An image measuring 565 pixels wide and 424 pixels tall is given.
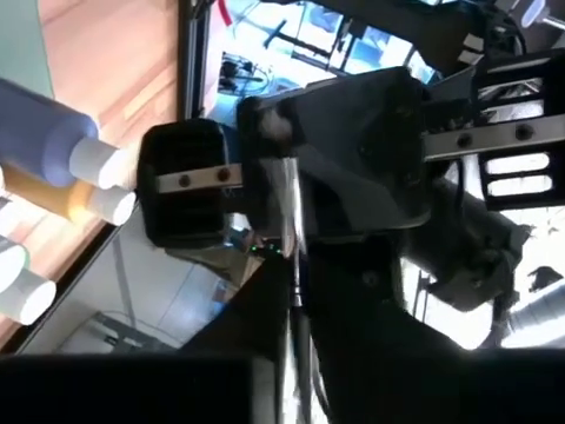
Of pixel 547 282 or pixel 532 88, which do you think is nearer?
pixel 532 88

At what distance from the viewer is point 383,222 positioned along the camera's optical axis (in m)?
0.144

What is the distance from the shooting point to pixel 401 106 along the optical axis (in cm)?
13.8

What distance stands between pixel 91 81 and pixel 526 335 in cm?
280.1

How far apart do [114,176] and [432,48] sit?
0.399 m

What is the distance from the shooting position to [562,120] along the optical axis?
0.458 feet

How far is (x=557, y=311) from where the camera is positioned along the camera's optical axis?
220.7 centimetres

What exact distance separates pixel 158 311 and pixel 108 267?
1.072 meters

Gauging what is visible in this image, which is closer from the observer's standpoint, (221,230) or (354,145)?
(354,145)

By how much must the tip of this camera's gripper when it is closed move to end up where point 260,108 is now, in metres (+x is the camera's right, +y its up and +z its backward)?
(-0.015, 0.058, -0.040)

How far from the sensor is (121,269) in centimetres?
305.0

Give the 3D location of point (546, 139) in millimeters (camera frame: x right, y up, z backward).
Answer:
(96, 26, -141)

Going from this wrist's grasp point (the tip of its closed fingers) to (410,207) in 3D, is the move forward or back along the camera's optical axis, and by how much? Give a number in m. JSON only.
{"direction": "forward", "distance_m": 0.030}

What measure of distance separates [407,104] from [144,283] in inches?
149.75

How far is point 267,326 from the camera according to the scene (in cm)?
6.6

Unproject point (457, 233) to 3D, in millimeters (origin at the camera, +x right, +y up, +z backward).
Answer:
(102, -13, -226)

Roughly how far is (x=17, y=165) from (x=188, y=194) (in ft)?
0.372

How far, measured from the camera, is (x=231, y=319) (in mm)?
68

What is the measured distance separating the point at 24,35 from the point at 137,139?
354 mm

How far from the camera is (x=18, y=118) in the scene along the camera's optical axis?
21.3 centimetres

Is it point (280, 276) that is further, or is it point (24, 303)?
point (24, 303)

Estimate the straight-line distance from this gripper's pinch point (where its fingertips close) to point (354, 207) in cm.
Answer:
4.5

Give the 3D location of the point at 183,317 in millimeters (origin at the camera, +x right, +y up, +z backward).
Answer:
(-1059, -1118, -4042)

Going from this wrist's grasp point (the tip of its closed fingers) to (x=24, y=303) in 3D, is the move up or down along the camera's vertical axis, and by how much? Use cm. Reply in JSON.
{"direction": "down", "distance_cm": 3.3}

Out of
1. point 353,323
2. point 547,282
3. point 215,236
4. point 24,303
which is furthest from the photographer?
point 547,282

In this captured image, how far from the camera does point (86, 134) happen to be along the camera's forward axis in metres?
0.231

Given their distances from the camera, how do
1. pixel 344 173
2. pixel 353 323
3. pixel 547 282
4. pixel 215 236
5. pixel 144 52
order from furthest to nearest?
pixel 547 282 > pixel 144 52 > pixel 215 236 > pixel 344 173 > pixel 353 323
